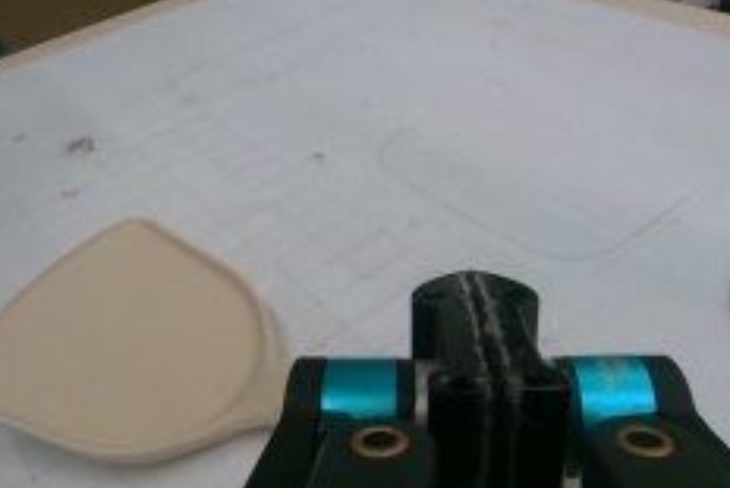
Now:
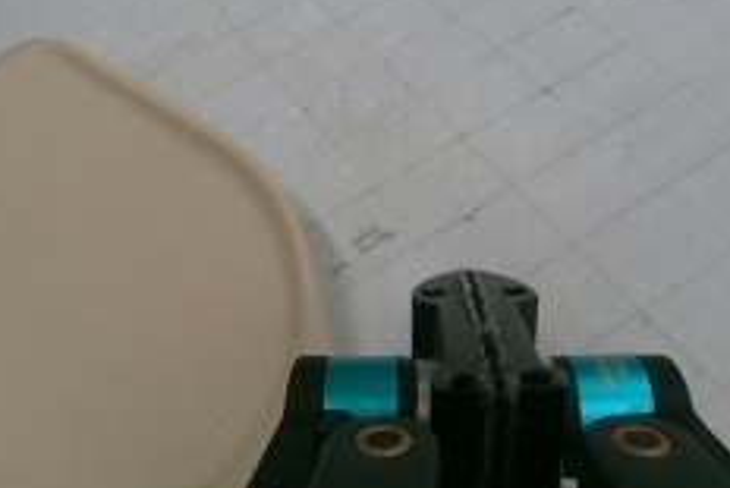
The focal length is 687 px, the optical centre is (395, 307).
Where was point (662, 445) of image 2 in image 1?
on the gripper
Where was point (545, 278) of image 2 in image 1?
hidden
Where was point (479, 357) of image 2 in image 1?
on the gripper
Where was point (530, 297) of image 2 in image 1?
on the gripper
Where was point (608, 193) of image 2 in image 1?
[393, 327]
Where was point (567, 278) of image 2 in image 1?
hidden
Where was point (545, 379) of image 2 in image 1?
on the gripper
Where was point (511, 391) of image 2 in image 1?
on the gripper
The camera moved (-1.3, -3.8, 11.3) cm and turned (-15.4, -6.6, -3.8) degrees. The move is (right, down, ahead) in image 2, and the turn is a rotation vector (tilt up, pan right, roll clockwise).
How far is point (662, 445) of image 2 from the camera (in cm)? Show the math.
In image 1: it moves with the camera, so can't triangulate
Estimated depth ≈ 6.9 cm
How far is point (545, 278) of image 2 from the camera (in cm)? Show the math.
In image 1: hidden, so can't triangulate
Estimated depth ≈ 13.2 cm
